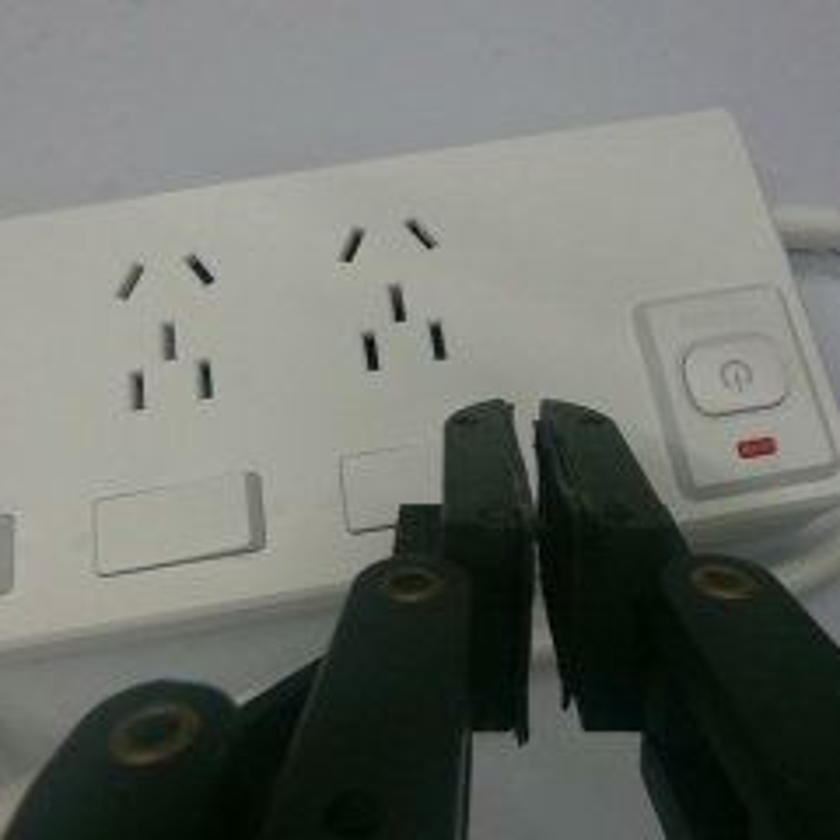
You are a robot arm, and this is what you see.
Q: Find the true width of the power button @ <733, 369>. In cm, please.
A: 1.7 centimetres
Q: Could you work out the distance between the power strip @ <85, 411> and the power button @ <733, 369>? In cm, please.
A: 11.8 centimetres
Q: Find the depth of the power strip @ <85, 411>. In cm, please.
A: 14.0 centimetres
